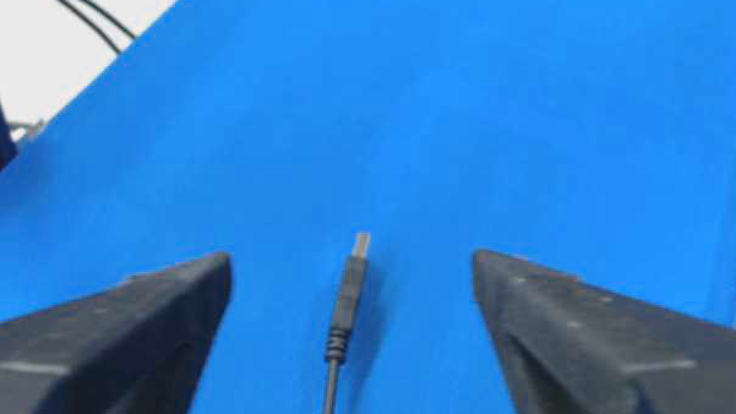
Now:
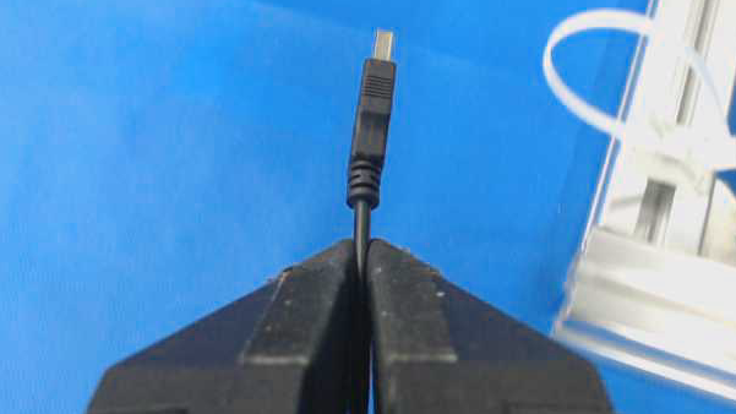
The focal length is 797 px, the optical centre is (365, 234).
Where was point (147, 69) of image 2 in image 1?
out of view
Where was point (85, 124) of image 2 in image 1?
out of view
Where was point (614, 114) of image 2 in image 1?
out of view
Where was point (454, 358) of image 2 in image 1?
on the gripper
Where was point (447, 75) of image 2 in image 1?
out of view
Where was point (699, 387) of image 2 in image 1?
out of view
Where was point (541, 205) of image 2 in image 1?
out of view
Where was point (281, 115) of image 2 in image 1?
out of view
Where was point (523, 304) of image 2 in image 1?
out of view
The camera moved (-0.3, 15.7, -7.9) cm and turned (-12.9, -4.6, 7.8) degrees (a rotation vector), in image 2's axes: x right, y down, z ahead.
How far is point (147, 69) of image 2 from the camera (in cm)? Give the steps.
Match in image 1: out of view, so can't triangulate
Depth by eye ≈ 28.3 cm
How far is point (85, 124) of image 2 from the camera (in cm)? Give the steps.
Match in image 1: out of view, so can't triangulate
Depth by eye ≈ 27.3 cm
